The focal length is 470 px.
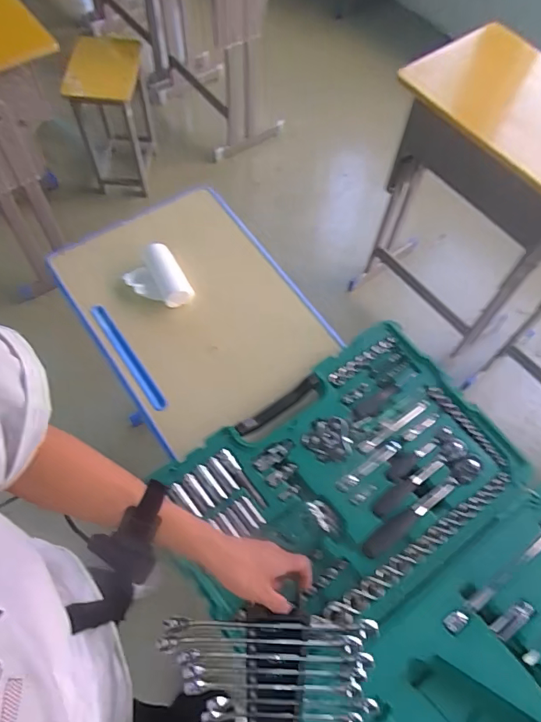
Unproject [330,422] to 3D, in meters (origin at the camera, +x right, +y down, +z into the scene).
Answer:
(0.100, 0.109, 0.760)

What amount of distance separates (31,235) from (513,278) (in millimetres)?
1492

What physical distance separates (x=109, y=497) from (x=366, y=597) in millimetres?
408

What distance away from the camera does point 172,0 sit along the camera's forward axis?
2.122m

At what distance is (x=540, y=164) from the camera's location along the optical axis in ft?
4.762

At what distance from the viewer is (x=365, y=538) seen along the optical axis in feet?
2.203

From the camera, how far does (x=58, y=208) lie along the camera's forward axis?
6.315 feet

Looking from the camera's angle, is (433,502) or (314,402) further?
(314,402)

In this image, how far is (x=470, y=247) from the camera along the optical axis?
6.449ft

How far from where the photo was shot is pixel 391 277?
73.82 inches

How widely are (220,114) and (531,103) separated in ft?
4.047

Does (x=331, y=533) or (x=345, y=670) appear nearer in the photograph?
(x=345, y=670)

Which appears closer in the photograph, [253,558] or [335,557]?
[253,558]

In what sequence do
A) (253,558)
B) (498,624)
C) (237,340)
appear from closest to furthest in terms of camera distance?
(253,558), (498,624), (237,340)

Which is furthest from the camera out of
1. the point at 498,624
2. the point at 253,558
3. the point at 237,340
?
the point at 237,340

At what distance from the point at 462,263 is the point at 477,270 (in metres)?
0.066

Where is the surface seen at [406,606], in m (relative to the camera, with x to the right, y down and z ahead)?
(0.199, 0.359, 0.619)

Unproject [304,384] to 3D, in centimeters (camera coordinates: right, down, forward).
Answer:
(5.8, 4.9, 79.7)

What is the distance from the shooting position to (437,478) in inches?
28.60

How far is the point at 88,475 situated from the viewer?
44.0 centimetres

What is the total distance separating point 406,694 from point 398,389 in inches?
18.72

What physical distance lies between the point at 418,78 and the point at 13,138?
1.067m

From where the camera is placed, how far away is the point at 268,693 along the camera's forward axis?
0.447 metres
